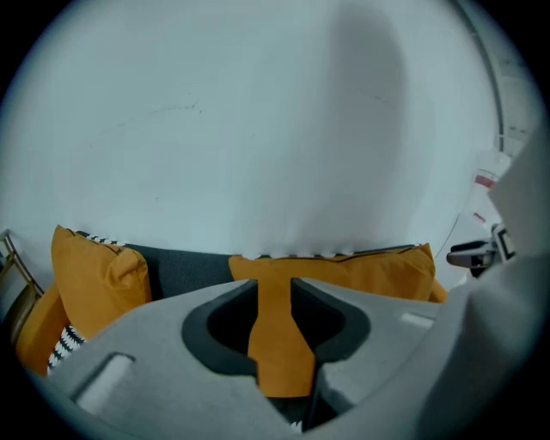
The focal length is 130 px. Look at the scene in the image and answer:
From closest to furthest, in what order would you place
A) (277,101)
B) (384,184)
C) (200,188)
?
(277,101) < (200,188) < (384,184)

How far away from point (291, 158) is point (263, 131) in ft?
0.213

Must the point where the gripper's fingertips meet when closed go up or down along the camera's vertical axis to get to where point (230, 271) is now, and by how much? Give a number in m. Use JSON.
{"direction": "down", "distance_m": 0.064}

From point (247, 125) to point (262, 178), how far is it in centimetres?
9.1

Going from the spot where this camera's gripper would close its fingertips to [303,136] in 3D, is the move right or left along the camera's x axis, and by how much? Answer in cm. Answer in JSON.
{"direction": "right", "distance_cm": 4.1}

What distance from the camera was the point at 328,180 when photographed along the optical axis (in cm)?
23.6

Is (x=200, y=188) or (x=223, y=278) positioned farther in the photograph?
(x=223, y=278)

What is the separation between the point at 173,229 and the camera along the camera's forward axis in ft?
0.810

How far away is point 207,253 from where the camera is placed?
0.903 feet

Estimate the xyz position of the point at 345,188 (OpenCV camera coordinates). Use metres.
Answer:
(0.148, -0.061, 0.247)

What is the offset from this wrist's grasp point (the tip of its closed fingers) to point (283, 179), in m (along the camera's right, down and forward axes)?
(0.007, -0.123, 0.117)

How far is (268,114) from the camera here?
6.87 inches

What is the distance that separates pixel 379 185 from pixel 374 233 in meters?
0.143

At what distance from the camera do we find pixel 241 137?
0.187 metres

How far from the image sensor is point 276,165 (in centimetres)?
21.5

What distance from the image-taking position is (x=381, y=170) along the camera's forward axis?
0.768ft

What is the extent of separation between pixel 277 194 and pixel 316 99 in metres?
0.183

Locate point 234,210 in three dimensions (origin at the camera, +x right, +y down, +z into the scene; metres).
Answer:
(-0.078, -0.013, 0.245)

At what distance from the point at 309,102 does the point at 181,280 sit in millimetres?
434

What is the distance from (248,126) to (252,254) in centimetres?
25.7

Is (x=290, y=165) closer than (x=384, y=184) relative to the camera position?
Yes

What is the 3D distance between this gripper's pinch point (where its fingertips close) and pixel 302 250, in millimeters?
205

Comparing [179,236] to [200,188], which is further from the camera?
[179,236]

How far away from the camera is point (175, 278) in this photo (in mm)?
239

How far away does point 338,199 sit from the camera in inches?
10.12

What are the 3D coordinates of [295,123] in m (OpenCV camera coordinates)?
(0.034, -0.155, 0.184)

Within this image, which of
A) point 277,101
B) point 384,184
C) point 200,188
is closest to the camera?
point 277,101
